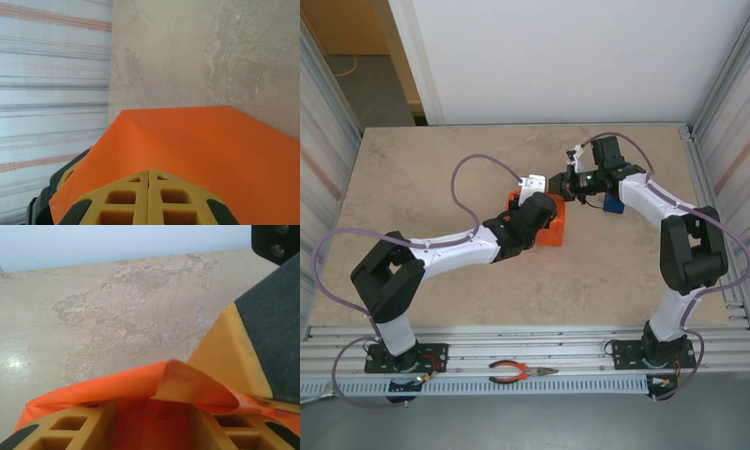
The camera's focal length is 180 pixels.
lateral/vertical alignment correction for the orange paper near [136, 382]
[inches] Round it.
Answer:
0 inches to the left and 1 inch up.
